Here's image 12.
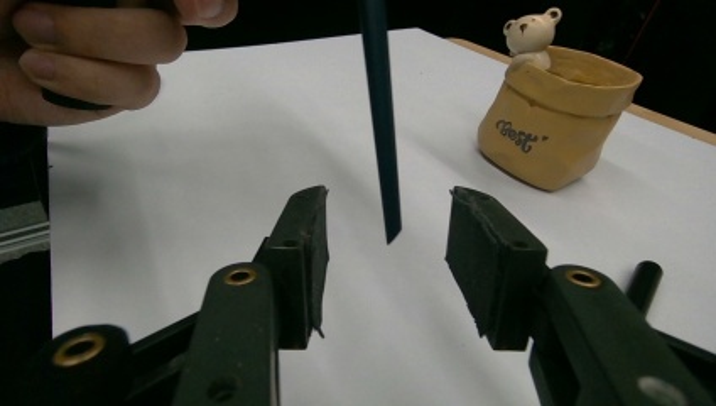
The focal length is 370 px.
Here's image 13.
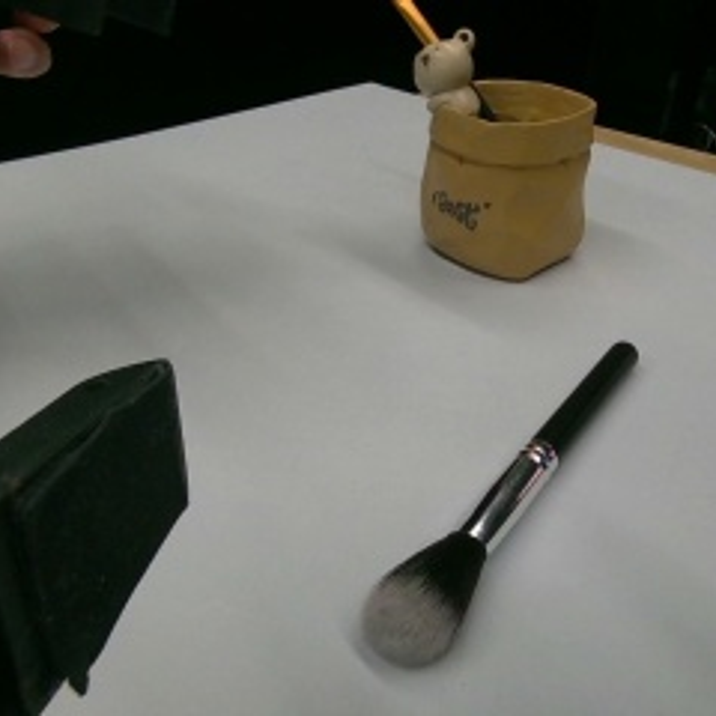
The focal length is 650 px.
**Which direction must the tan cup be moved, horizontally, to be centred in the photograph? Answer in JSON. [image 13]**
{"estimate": "left"}

